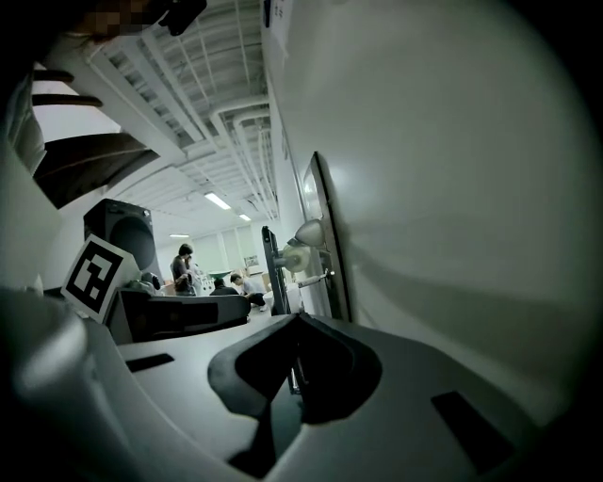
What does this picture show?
A wide-angle view past a gripper's dark jaws shows a pale wall on the right and a room with people, a speaker and exposed ceiling pipes on the left.
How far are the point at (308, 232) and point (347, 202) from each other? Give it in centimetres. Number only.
7.6
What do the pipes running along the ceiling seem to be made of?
They look like they are made of painted metal.
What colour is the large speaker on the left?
Black
